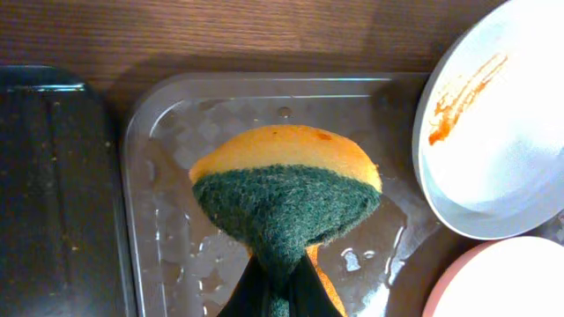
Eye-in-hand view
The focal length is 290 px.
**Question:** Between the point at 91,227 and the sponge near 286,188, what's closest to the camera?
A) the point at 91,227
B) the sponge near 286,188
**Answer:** B

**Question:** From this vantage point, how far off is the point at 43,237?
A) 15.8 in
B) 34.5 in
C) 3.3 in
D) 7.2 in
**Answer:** D

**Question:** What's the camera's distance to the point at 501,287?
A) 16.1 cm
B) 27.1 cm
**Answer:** B

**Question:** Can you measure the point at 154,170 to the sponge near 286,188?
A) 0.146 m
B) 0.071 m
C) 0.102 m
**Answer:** A

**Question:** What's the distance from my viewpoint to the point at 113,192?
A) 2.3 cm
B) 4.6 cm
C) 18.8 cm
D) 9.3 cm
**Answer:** C

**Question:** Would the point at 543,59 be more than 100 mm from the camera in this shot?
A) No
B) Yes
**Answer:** B

